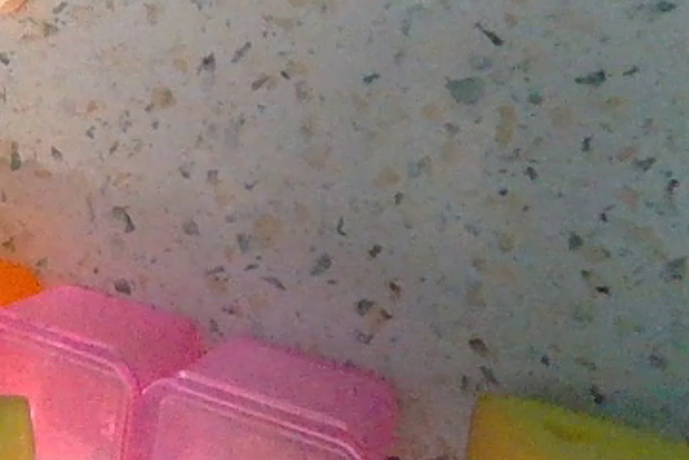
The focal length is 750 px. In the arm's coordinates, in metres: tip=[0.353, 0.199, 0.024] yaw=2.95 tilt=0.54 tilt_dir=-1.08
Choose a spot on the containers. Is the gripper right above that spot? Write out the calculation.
Containers: pixel (182, 455)
Spot straight below the gripper: (252, 434)
Gap right in the image ≈ -0.006 m
Gap up in the image ≈ 0.000 m
Image right, in the arm's axes = (cos(yaw), sin(yaw)) = (cos(2.95), sin(2.95)) = (-0.982, 0.190)
Image up, in the arm's axes = (-sin(yaw), cos(yaw)) = (-0.190, -0.982)
Move = gap right · image right + gap up · image up = -0.006 · (-0.982, 0.190) + 0.000 · (-0.190, -0.982) = (0.006, -0.001) m
Target = tip + move = (0.353, 0.199) + (0.006, -0.001) = (0.359, 0.198) m
Length of the move = √(0.006² + (-0.001)²) = 0.006 m
Lined up (within 0.02 m)? 0.006 < 0.02, so yes
